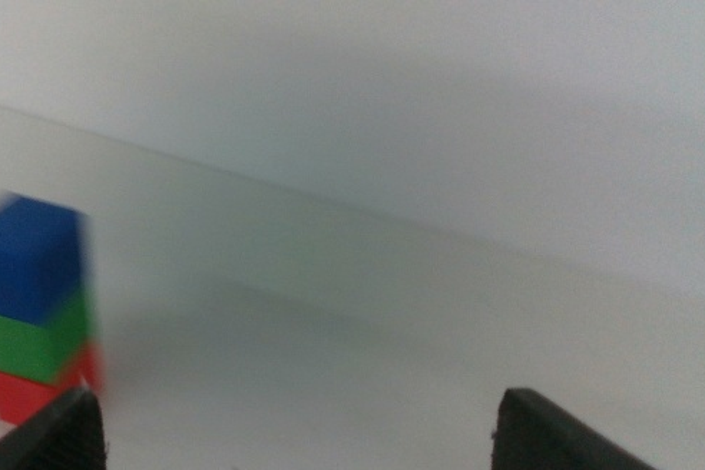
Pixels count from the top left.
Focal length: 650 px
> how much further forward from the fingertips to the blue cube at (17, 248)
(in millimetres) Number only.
206
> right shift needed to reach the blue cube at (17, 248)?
no
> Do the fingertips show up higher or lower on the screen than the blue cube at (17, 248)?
lower
